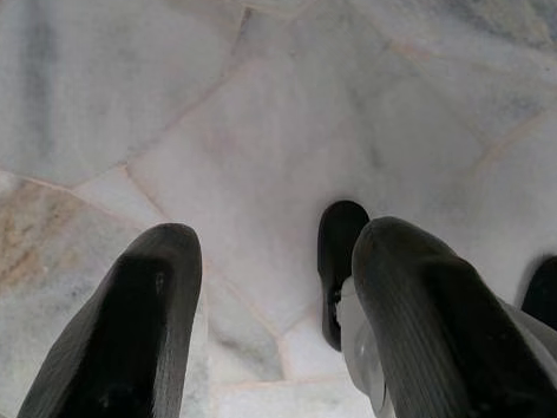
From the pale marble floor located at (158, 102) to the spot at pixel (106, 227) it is 193 mm.
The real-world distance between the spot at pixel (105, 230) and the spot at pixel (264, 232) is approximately 228 mm.
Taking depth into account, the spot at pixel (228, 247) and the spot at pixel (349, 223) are 170 mm apart.
